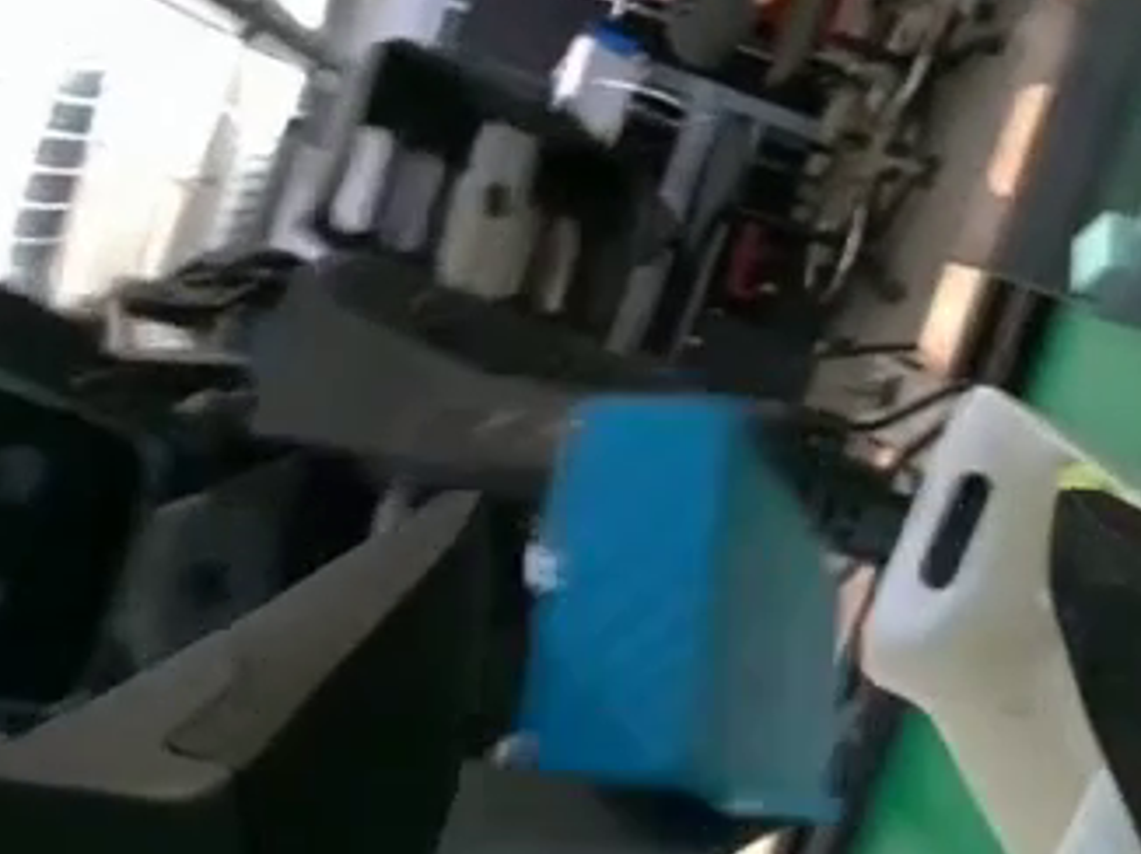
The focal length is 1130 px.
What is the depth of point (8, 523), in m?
0.156
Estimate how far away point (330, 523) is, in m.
0.170
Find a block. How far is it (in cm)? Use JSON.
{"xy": [659, 593], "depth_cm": 9.5}
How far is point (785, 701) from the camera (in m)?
0.105
